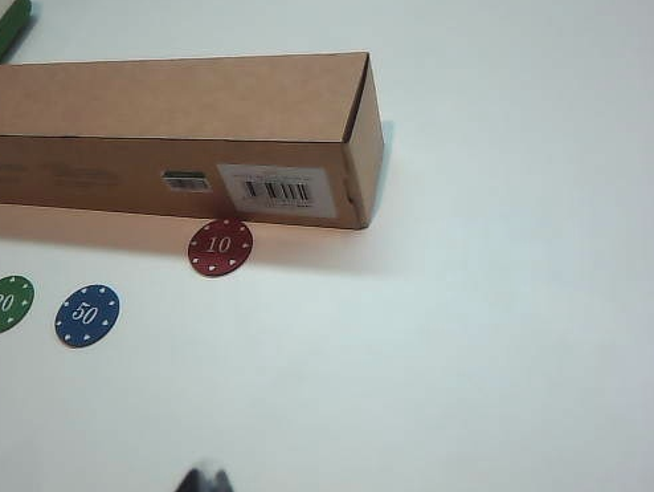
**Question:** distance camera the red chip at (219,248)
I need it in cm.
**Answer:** 34.7 cm

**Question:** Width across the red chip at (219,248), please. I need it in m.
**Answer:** 0.039 m

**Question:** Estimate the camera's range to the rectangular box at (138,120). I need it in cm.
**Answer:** 32.8 cm

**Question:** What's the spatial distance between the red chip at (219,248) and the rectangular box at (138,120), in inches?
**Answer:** 3.3 in

